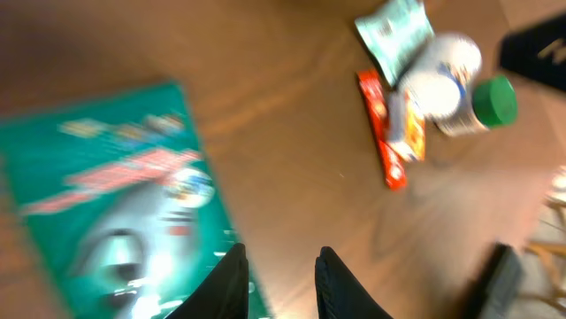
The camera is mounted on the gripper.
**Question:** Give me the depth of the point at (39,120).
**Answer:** I'd estimate 204 millimeters.

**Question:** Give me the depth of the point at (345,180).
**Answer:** I'd estimate 343 millimeters.

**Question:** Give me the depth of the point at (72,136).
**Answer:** I'd estimate 210 millimeters.

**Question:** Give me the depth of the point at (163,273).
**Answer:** I'd estimate 226 millimeters.

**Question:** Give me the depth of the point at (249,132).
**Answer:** I'd estimate 291 millimeters.

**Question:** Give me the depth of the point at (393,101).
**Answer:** I'd estimate 362 millimeters.

